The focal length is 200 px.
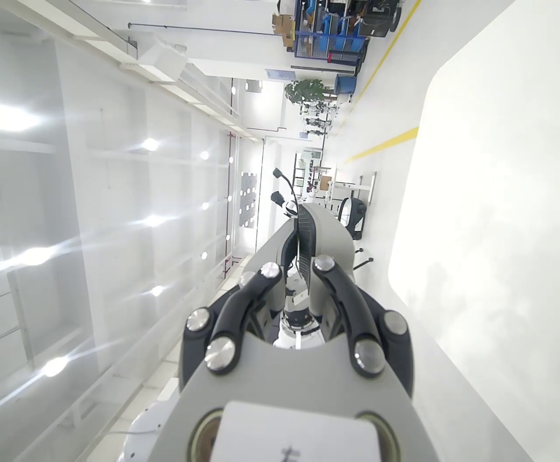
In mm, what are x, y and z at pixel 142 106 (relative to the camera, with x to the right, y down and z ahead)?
(-3261, -2311, 4126)

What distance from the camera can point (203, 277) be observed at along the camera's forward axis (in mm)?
6390

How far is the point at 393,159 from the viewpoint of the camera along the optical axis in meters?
2.242

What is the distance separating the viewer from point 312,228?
0.351 feet

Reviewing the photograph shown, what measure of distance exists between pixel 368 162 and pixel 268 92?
607.0cm

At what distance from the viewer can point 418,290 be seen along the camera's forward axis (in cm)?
44.1

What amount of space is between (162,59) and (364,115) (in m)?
3.993

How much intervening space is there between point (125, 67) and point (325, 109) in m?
4.914

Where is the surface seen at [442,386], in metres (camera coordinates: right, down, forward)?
(0.857, 1.009, 1.151)

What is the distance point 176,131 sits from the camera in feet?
16.279

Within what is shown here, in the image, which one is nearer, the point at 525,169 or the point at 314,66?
the point at 525,169

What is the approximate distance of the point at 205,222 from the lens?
6.303 metres

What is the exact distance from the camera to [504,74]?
30.2cm

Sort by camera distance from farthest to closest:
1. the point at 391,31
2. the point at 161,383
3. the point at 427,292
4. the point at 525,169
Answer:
the point at 161,383, the point at 391,31, the point at 427,292, the point at 525,169

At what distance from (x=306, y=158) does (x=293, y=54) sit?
3509mm

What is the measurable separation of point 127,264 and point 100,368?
1911 mm

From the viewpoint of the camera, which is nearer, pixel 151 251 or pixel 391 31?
pixel 391 31

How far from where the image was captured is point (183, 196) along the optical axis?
5.342 m

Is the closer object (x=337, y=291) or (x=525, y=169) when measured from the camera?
(x=337, y=291)

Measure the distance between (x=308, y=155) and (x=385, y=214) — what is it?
5.797 metres

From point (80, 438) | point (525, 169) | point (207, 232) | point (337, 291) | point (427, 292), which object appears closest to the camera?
point (337, 291)

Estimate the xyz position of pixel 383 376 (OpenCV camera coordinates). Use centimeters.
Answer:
(2.4, 4.4, 5.4)

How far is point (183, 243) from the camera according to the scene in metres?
5.429
